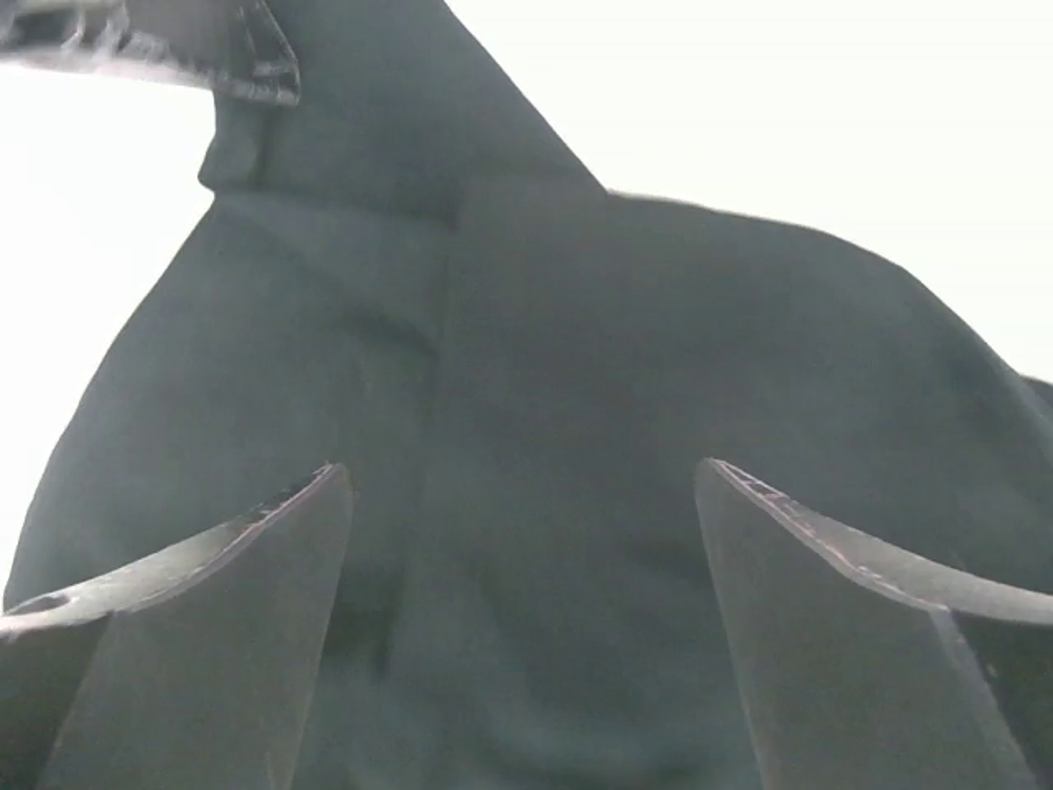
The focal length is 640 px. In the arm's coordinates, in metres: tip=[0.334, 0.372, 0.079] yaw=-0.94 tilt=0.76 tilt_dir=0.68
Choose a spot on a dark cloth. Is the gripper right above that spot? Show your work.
Dark cloth: pixel (560, 364)
Where the gripper would land: (534, 432)
Offset right in the image ~ 0.009 m
Offset up in the image ~ 0.022 m
Image right, in the arm's axes = (cos(yaw), sin(yaw)) = (cos(-0.94), sin(-0.94)) = (0.590, -0.808)
Image up, in the arm's axes = (-sin(yaw), cos(yaw)) = (0.808, 0.590)
Move = offset right * image right + offset up * image up = 0.009 * (0.590, -0.808) + 0.022 * (0.808, 0.590) = (0.023, 0.006) m
Target = tip + move = (0.334, 0.372) + (0.023, 0.006) = (0.357, 0.378) m
Distance to move = sqrt(0.023**2 + 0.006**2) = 0.024 m
Lined up (within 0.02 m)? 0.024 >= 0.02, so no
